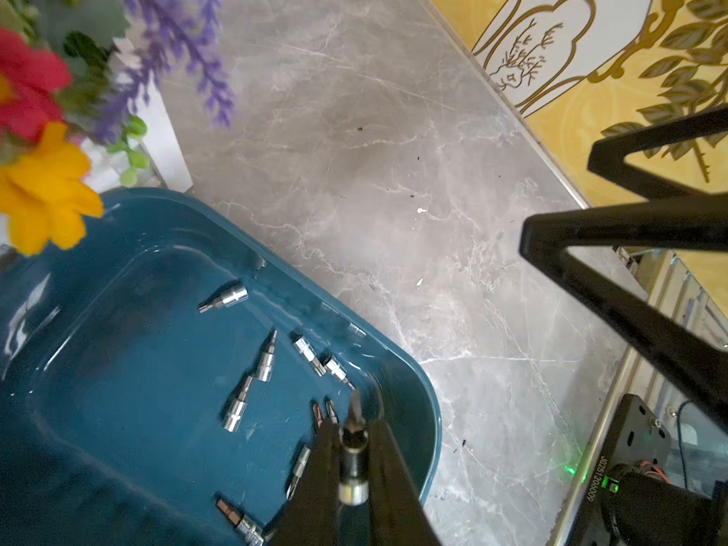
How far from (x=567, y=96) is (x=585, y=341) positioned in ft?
0.939

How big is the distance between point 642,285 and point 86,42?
0.574 m

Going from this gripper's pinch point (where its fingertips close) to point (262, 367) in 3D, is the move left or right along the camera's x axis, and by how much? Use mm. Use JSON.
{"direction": "left", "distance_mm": 69}

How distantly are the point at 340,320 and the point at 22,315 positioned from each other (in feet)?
0.551

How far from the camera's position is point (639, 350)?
0.314 feet

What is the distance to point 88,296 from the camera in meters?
0.185

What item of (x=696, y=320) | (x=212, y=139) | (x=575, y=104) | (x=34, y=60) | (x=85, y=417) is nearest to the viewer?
(x=34, y=60)

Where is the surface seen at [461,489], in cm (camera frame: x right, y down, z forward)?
(8.3, 17.4, 27.1)

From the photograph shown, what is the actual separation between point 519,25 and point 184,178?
42.7 cm

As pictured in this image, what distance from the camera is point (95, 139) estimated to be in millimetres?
91

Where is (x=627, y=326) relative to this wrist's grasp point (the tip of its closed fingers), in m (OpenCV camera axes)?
(0.085, -0.033, 0.001)

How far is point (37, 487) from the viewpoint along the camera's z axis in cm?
15.1

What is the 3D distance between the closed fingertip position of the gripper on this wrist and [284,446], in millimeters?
152

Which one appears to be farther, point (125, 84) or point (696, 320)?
point (696, 320)

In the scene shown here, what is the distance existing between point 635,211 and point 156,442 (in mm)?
263

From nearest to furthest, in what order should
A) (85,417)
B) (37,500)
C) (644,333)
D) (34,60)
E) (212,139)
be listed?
(34,60) → (644,333) → (37,500) → (85,417) → (212,139)

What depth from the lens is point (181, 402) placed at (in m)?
0.202

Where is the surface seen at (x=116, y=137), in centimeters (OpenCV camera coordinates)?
(-8.0, -4.1, 9.3)

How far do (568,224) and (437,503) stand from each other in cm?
25.2

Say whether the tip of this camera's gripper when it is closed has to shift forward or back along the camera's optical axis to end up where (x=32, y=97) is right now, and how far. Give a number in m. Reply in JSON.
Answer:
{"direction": "back", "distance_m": 0.020}

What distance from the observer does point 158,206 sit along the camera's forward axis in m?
0.170

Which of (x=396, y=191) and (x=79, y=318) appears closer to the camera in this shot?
(x=79, y=318)

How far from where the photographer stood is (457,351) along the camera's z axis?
0.293 meters

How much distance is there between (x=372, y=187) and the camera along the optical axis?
28.9 cm

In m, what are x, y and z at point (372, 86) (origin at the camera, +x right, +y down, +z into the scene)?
(0.008, -0.180, 0.310)

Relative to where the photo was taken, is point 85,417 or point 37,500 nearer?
point 37,500

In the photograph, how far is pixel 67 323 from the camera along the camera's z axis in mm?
180
